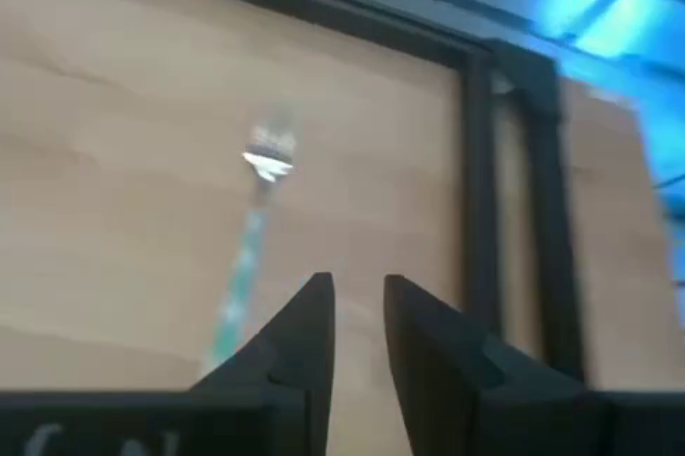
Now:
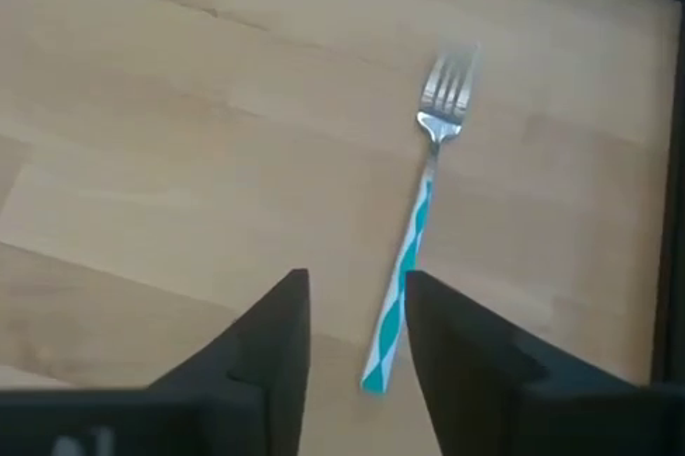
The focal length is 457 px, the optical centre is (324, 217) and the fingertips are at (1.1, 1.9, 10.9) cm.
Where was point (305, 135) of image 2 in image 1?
[145, 176]
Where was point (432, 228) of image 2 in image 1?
[268, 251]
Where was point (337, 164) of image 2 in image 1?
[175, 200]
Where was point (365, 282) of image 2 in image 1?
[205, 304]
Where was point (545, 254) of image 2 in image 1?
[365, 266]
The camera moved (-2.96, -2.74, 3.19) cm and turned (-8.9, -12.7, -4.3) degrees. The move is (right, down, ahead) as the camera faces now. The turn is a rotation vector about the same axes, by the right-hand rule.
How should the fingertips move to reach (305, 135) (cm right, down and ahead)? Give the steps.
Match in image 1: (145, 176)
Lens distortion: small
Corrected for the turn = (145, 176) rotated by (8.9, 12.7, 4.3) degrees = (257, 98)
Shift in x = 257 - 305 = -48 px
Pixels from centre = 257 - 324 = -67 px
Depth = (focal length × move right - pixels from centre × move ahead) / shift = (457 × (-2.96) - (-67) × 3.19) / (-48) = (-1352.72 - (-213.73)) / (-48) = -1138.99 / (-48) = 23.7 cm
Right of the camera = (x - centre x) × depth / focal length = (305 - 324) × 23.7 / 457 = -1.0 cm
Down from the camera = (y - centre y) × depth / focal length = (135 - 217) × 23.7 / 457 = -4.3 cm
From the fingertips = (right, down, depth) - fingertips = (-1.0, -4.3, 23.7) - (1.1, 1.9, 10.9) = (-2.1, -6.2, 12.8) cm
If I closed now, would that point be between the fingertips? no
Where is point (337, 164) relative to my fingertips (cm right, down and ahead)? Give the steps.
Match in image 1: (175, 200)
Lens distortion: small
Corrected for the turn = (175, 200) rotated by (8.9, 12.7, 4.3) degrees = (284, 123)
Shift in x = 284 - 337 = -53 px
Pixels from centre = 284 - 324 = -40 px
Depth = (focal length × move right - pixels from centre × move ahead) / shift = (457 × (-2.96) - (-40) × 3.19) / (-53) = (-1352.72 - (-127.6)) / (-53) = -1225.12 / (-53) = 23.1 cm
Right of the camera = (x - centre x) × depth / focal length = (337 - 324) × 23.1 / 457 = 0.7 cm
Down from the camera = (y - centre y) × depth / focal length = (164 - 217) × 23.1 / 457 = -2.7 cm
From the fingertips = (right, down, depth) - fingertips = (0.7, -2.7, 23.1) - (1.1, 1.9, 10.9) = (-0.4, -4.6, 12.2) cm
If I closed now, would that point be between the fingertips? no
